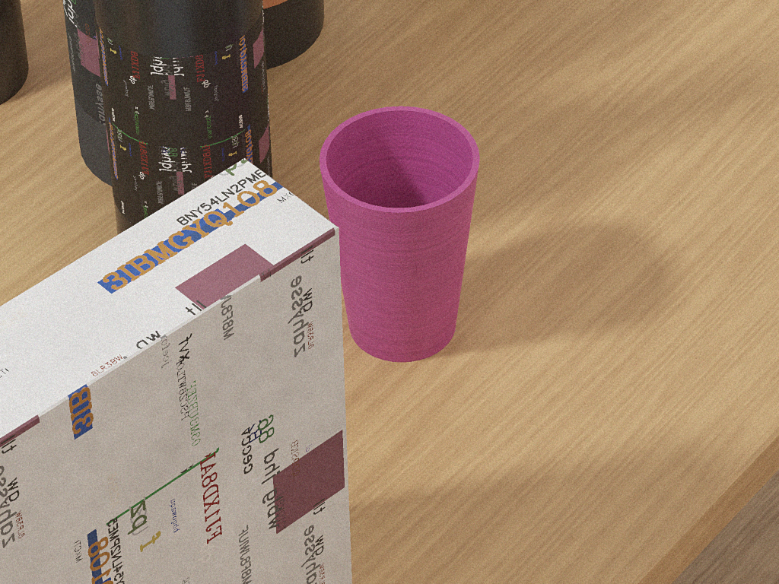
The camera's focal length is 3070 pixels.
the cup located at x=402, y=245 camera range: 4.5 ft
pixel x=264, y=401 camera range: 3.9 ft
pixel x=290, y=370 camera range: 4.0 ft
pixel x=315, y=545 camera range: 4.2 ft
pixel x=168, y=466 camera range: 3.9 ft
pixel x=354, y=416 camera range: 4.6 ft
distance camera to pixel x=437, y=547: 4.4 ft
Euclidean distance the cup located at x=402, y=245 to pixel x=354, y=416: 0.3 ft
